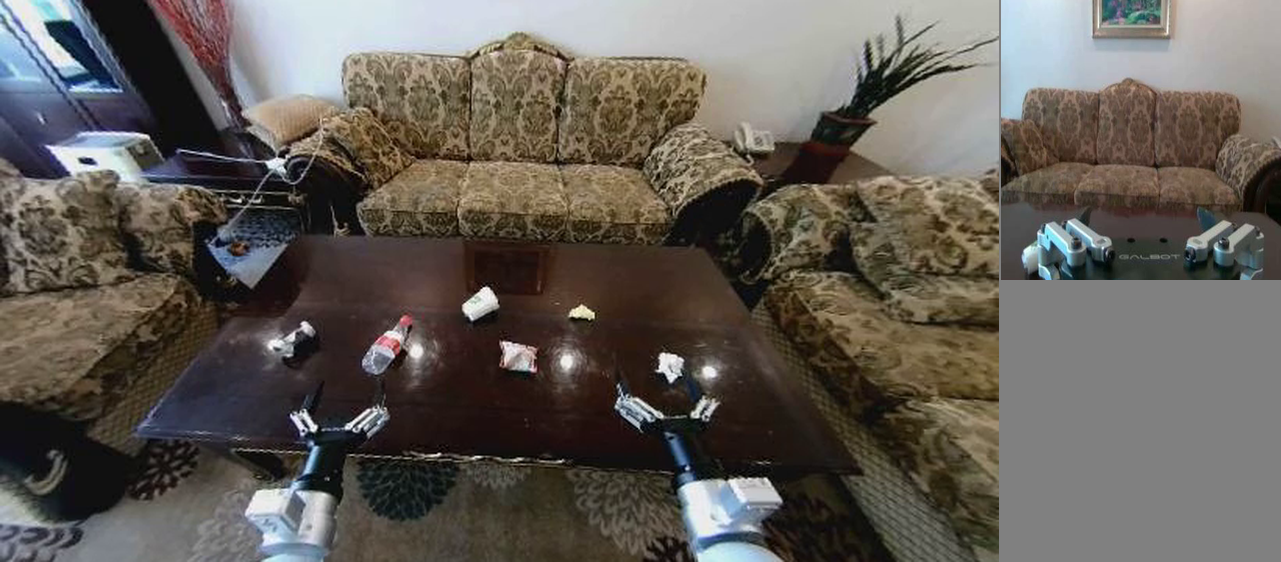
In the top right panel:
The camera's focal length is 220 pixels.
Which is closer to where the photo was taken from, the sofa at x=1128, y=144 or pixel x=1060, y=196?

pixel x=1060, y=196

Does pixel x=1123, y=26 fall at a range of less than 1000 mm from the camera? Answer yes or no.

no

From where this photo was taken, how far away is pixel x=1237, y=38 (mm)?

2199 mm

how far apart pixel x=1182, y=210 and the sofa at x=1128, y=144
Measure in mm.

752 mm

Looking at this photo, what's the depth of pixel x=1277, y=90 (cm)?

222.4 cm

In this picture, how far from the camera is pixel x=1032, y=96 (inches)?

79.1 in

